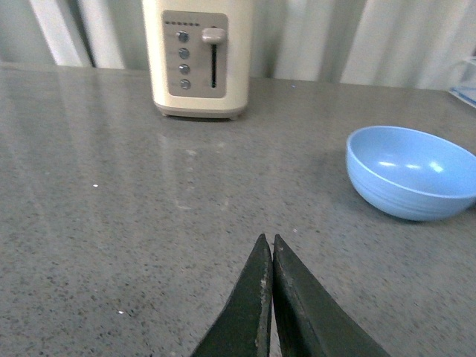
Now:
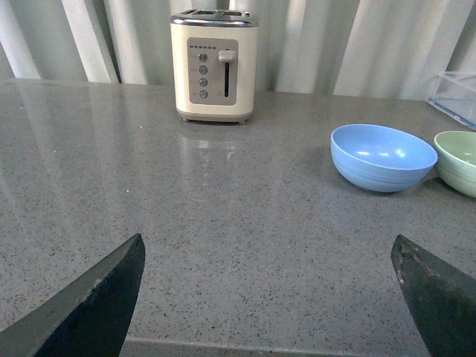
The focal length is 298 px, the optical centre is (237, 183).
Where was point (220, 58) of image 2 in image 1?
[205, 38]
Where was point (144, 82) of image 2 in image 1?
[121, 66]
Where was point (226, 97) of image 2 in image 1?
[213, 87]
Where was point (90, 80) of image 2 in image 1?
[58, 63]
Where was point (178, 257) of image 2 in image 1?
[134, 335]
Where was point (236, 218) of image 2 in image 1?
[221, 262]
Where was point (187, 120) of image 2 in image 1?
[166, 116]
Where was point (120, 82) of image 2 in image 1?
[93, 66]
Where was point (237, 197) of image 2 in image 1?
[224, 227]
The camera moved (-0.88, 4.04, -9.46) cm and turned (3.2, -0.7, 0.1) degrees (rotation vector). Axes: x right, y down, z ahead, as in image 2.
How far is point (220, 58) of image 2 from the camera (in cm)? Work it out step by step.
In image 1: (205, 38)
Lens distortion: small
Without the rotation = (205, 38) rotated by (-3.2, 0.7, -0.1) degrees = (209, 58)
Shift in x = 209 − 220 = -11 px
Pixels from centre = 209 − 237 = -28 px
Depth = (focal length × move right − pixels from centre × move ahead) ÷ shift = (298 × (-0.88) − (-28) × (-9.46)) ÷ (-11) = (-262.24 − 264.88) ÷ (-11) = -527.12 ÷ (-11) = 47.9 cm
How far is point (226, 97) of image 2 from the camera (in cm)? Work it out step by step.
In image 1: (213, 87)
Lens distortion: small
Without the rotation = (213, 87) rotated by (-3.2, 0.7, -0.1) degrees = (217, 105)
Shift in x = 217 − 226 = -9 px, too small to triangulate
Depth ≈ 52.7 cm
